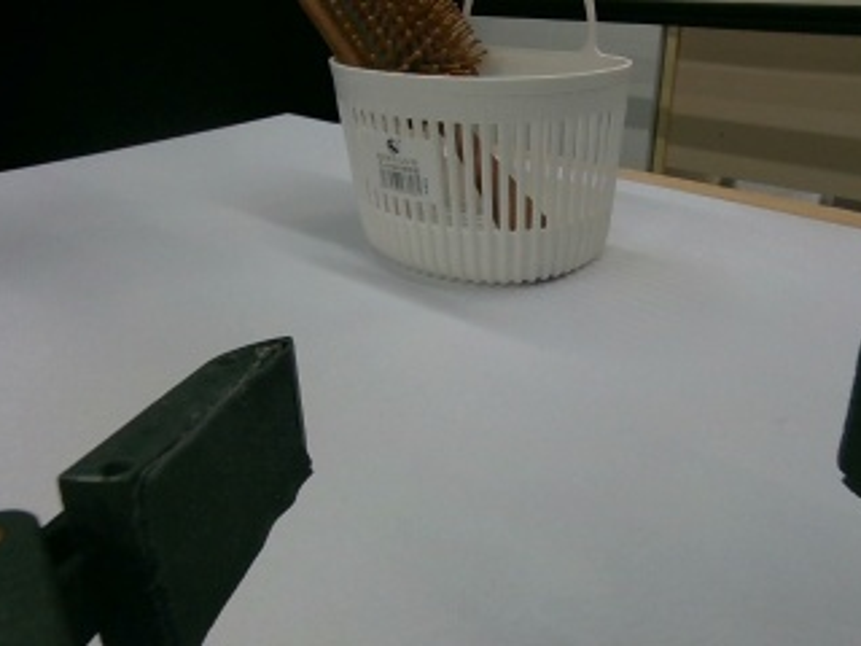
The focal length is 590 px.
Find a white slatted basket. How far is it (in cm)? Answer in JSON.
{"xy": [485, 173], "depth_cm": 26.7}
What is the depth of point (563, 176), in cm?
27.6
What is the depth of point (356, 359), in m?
0.245
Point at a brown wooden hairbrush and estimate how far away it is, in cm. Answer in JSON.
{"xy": [396, 33], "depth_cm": 30.4}
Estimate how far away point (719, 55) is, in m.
1.316
